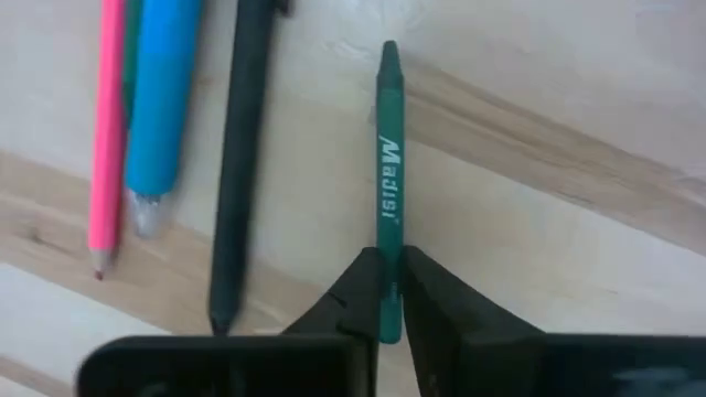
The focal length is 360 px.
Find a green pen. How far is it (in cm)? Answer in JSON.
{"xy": [387, 165], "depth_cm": 9.2}
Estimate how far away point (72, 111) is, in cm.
10.7
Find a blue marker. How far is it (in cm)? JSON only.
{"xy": [160, 99], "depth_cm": 9.9}
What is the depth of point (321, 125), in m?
0.103
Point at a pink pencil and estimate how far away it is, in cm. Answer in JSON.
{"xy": [107, 131], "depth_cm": 10.3}
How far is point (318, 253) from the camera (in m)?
0.110
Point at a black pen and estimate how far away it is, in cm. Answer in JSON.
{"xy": [245, 143], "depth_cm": 10.2}
